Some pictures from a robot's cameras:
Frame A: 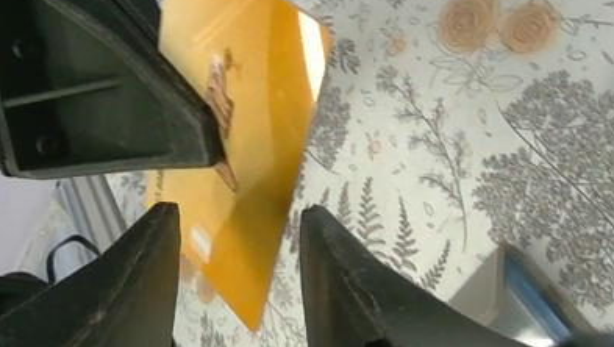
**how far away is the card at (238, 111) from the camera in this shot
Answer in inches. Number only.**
5.8

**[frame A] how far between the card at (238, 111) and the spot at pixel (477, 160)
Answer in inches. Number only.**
9.7

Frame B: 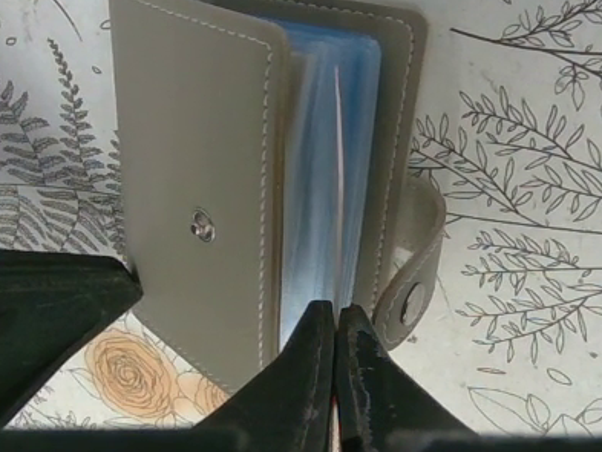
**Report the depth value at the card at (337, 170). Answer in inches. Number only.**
6.2

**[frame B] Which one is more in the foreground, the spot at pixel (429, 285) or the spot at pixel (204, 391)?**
spot at pixel (429, 285)

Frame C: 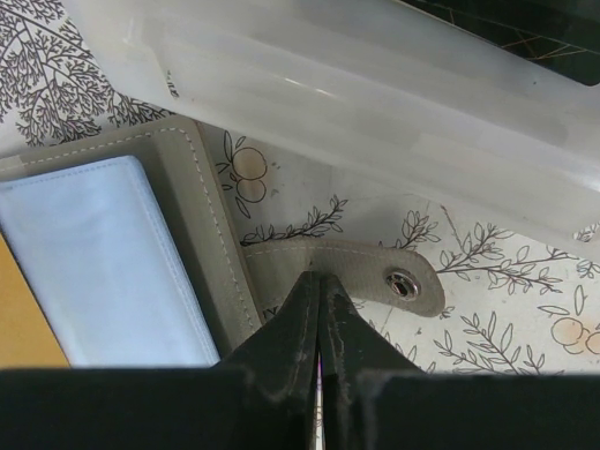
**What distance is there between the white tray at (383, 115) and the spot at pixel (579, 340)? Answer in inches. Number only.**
4.0

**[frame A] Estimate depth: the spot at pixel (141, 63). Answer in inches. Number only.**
6.3

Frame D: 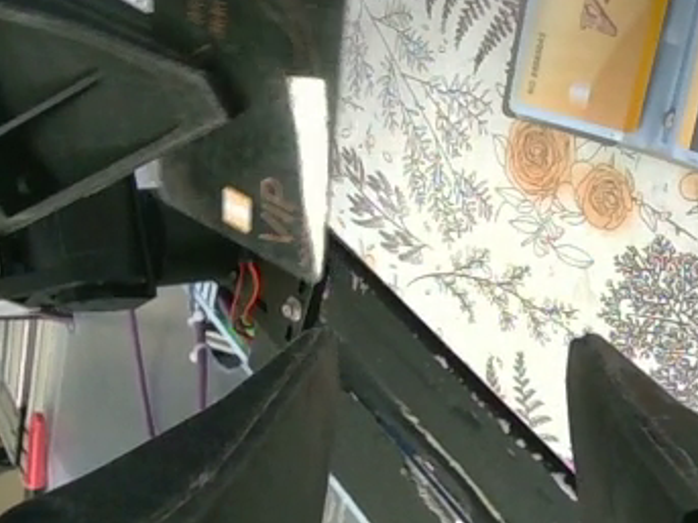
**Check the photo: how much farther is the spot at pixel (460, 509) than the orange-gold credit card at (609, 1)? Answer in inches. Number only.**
4.7

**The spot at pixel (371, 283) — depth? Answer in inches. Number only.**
19.3

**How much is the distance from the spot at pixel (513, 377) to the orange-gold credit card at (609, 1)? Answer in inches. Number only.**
6.9

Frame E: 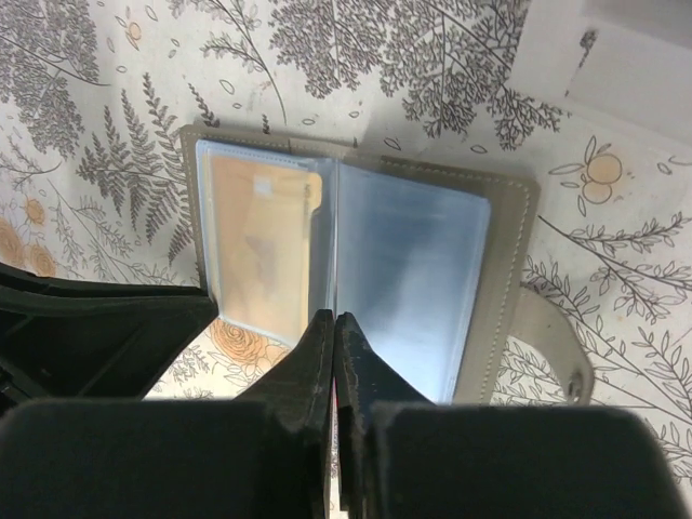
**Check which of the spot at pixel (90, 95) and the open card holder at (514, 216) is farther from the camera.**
spot at pixel (90, 95)

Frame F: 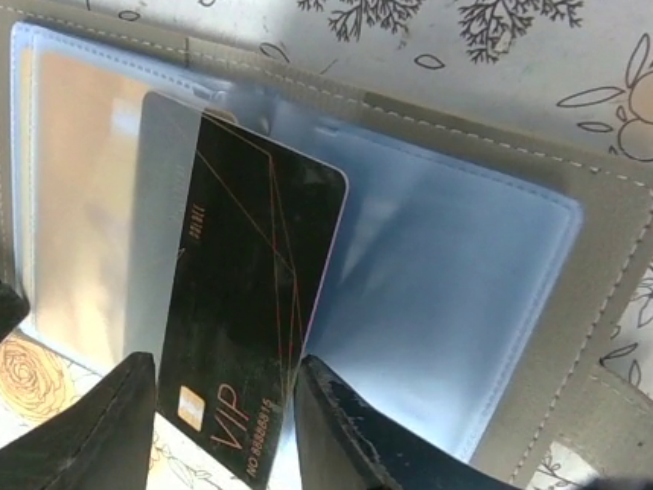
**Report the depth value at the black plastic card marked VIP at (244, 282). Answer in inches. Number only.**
5.9

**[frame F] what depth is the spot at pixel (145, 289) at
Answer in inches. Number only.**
6.5

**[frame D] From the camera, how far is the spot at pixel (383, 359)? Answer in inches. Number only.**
19.1

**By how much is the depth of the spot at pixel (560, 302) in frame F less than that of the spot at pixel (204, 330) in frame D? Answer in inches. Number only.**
20.2

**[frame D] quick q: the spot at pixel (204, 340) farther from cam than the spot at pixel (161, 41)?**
Yes

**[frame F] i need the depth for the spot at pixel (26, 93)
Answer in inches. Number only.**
6.4

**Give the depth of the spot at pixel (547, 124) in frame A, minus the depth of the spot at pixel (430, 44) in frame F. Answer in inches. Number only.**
8.2

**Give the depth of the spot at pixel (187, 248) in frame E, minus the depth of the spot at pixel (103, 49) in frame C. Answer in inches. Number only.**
6.3

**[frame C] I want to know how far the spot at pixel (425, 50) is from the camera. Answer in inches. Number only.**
4.7

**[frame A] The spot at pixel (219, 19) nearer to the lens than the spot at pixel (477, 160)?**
Yes

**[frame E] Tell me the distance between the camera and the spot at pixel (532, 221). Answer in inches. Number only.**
6.6

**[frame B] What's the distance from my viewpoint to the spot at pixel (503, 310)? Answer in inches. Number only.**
7.1

